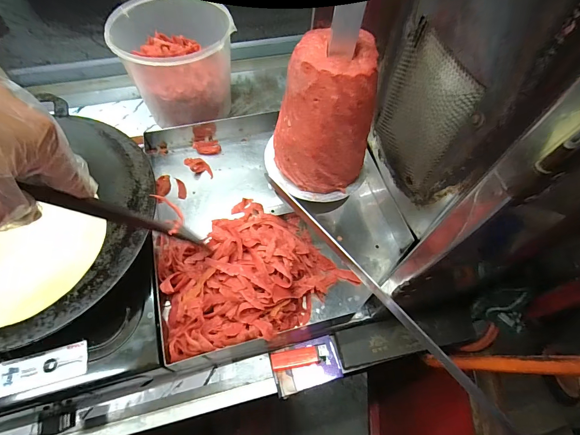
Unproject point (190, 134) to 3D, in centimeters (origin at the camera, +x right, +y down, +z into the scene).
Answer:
(-19.6, -16.2, 63.1)

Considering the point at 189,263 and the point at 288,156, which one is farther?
the point at 189,263

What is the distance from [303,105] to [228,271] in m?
0.234

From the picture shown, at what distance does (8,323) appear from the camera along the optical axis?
0.364m

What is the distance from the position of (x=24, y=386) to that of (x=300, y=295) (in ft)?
1.141

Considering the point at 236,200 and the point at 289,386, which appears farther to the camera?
the point at 236,200

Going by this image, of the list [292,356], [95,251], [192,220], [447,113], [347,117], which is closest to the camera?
[347,117]

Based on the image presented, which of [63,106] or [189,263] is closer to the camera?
[189,263]

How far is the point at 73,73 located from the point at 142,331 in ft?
2.297

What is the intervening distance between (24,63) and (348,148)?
0.855m

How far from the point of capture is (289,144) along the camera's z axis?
1.202 feet

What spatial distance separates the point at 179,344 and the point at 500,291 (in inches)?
17.22

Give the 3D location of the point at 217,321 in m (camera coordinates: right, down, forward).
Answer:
(-0.094, 0.134, 0.417)

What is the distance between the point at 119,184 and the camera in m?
0.461

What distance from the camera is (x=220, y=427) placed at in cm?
112.2

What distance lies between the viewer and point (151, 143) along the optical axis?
0.619 metres

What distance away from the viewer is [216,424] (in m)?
1.118

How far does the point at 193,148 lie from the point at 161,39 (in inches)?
9.29

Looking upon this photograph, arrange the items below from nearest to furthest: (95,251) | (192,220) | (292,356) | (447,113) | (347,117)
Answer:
(347,117), (447,113), (95,251), (292,356), (192,220)

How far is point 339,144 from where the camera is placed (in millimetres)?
341

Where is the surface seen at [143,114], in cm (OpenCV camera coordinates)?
(-32.6, -22.8, 71.6)

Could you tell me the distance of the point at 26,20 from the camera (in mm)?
859

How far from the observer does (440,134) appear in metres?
0.390
